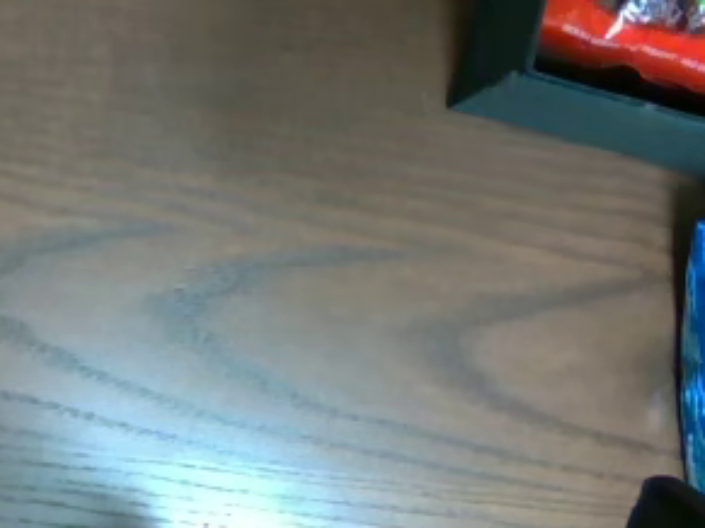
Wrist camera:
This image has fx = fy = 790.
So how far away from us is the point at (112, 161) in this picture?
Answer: About 317 millimeters from the camera.
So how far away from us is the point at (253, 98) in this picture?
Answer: About 325 millimeters from the camera.
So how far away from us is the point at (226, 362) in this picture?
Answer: About 329 millimeters from the camera.
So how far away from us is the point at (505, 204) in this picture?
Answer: About 344 millimeters from the camera.
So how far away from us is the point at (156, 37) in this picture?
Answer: About 317 millimeters from the camera.
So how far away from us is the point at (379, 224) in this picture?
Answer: About 336 millimeters from the camera.
